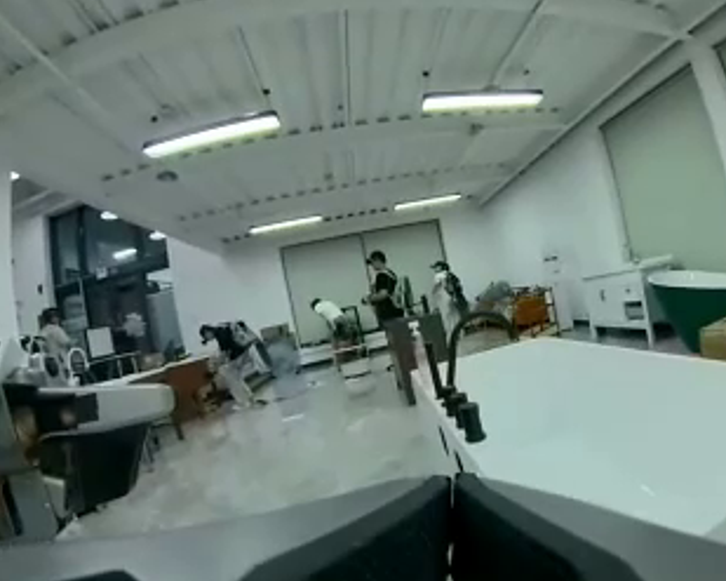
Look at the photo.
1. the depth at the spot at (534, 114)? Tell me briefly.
About 375 cm.
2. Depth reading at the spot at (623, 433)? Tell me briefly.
Maybe 54 cm.
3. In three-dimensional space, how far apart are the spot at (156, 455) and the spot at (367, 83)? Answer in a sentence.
The distance is about 414 cm.
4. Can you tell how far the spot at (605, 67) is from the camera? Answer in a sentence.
It's roughly 278 cm from the lens.
